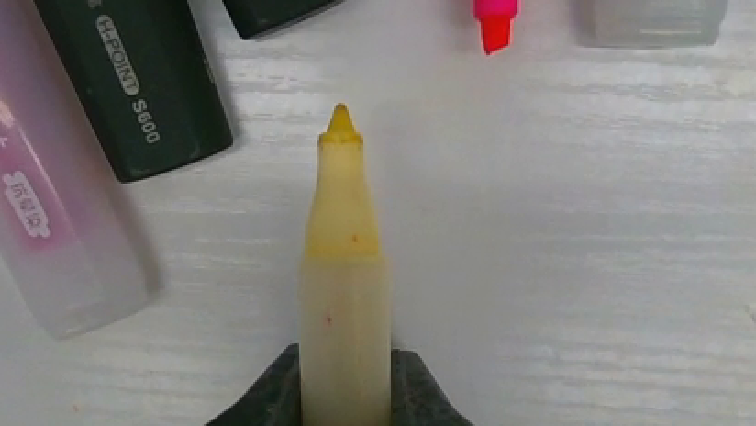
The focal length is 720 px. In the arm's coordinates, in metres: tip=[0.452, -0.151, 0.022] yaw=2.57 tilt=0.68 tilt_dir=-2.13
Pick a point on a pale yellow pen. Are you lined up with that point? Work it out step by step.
Pale yellow pen: at (344, 267)
Going straight down, the gripper lands at: (355, 360)
Error right in the picture ≈ 0.000 m
Error up in the picture ≈ 0.025 m
Picture right, in the arm's axes = (cos(yaw), sin(yaw)) = (cos(2.57), sin(2.57)) = (-0.841, 0.541)
Picture up, in the arm's axes = (-sin(yaw), cos(yaw)) = (-0.541, -0.841)
Move = error right * picture right + error up * picture up = 0.000 * (-0.841, 0.541) + 0.025 * (-0.541, -0.841) = (-0.014, -0.021) m
New position = tip + move = (0.452, -0.151) + (-0.014, -0.021) = (0.438, -0.172) m
Length of the move = sqrt((-0.014)^2 + (-0.021)^2) = 0.025 m
Lined up (within 0.02 m)? 0.025 >= 0.02, so no
